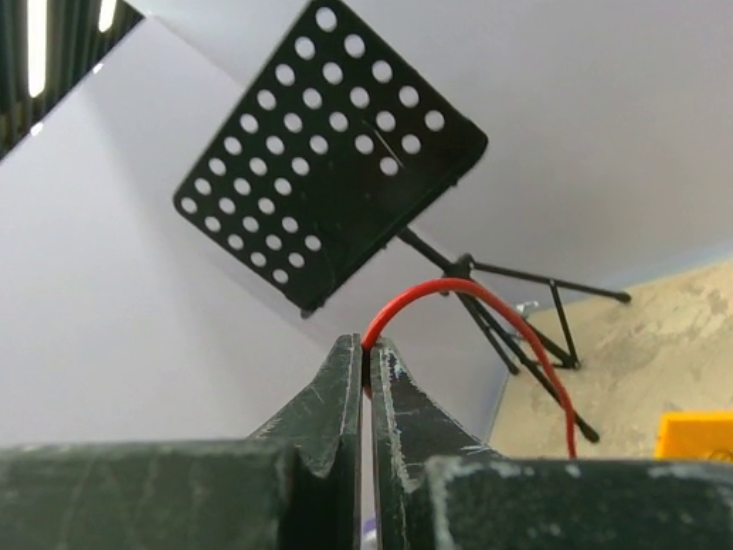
Need to know if pixel (298, 122) is further from the camera than pixel (21, 41).
no
Guess how far pixel (699, 228) is from the lens. In cm, please. Digits only.
84.1
Next: pixel (118, 58) or pixel (80, 416), which is closer to the camera?
pixel (80, 416)
